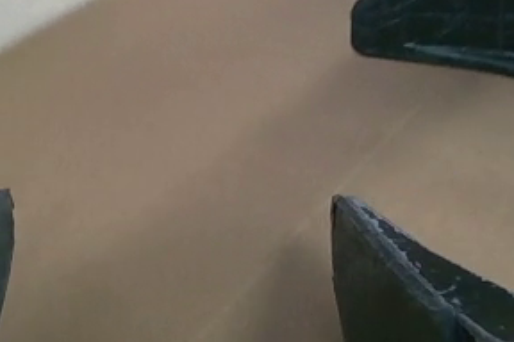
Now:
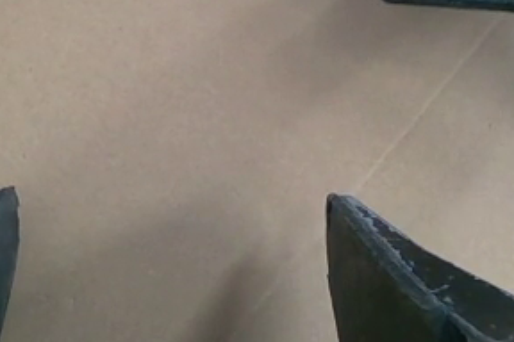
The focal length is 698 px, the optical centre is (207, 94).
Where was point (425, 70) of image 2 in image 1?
hidden
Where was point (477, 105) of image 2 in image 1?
hidden
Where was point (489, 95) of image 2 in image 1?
hidden
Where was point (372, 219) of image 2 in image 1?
on the gripper
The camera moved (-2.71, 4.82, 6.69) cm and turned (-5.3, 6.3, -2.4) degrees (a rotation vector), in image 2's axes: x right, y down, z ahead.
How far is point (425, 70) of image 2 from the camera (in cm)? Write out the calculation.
In image 1: hidden, so can't triangulate
Estimated depth ≈ 21.5 cm
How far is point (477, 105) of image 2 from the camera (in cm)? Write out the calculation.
In image 1: hidden, so can't triangulate
Estimated depth ≈ 21.4 cm
